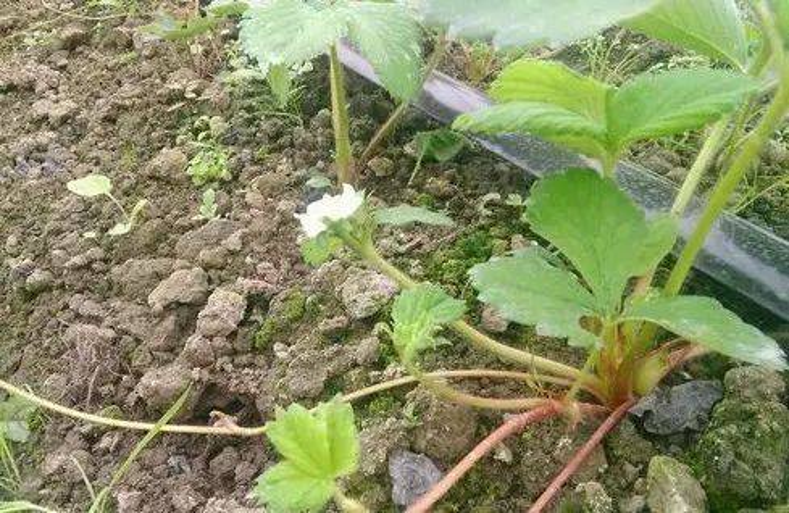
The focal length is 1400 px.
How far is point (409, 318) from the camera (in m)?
0.502
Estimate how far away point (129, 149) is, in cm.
77.5
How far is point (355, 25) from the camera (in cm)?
59.3
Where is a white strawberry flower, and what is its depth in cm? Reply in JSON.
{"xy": [329, 210], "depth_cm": 49.5}
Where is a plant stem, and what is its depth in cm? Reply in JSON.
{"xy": [468, 329], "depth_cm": 52.5}
